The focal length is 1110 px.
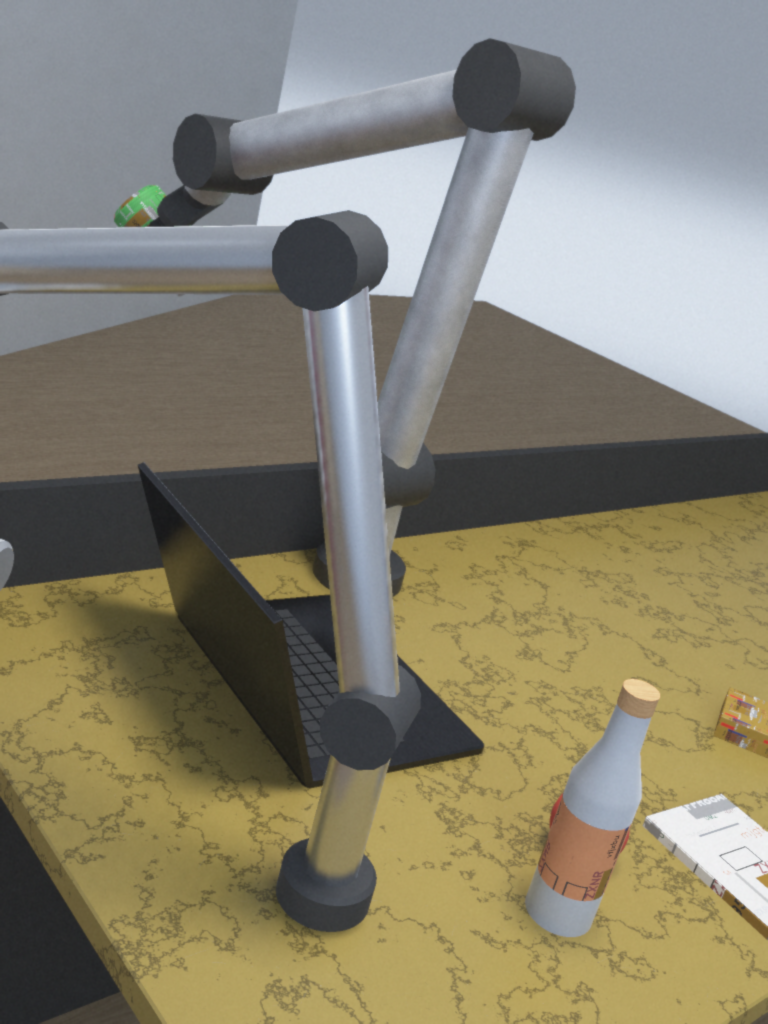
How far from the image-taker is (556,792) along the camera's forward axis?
113.1 centimetres

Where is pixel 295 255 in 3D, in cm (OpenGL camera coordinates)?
(-5.7, 16.6, -71.8)

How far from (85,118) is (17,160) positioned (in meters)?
0.403

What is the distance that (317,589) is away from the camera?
141.4 cm

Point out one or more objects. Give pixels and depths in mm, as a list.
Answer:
- laptop [263, 654]: 995 mm

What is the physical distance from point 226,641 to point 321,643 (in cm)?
18.8

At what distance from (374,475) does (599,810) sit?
1.120ft

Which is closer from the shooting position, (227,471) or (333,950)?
(333,950)

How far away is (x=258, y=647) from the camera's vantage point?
3.285ft

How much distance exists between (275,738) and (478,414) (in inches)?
153.03

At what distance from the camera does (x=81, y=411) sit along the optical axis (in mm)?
3825

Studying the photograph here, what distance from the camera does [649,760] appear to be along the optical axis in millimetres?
1227

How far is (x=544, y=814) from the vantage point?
109.3 centimetres

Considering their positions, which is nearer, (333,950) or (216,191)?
(333,950)

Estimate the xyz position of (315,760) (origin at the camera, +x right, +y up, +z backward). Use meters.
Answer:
(-0.066, -0.238, -1.067)

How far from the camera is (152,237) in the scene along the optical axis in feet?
2.503

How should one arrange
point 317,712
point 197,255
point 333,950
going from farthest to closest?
point 317,712, point 333,950, point 197,255

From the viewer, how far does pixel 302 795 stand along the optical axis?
103.4cm
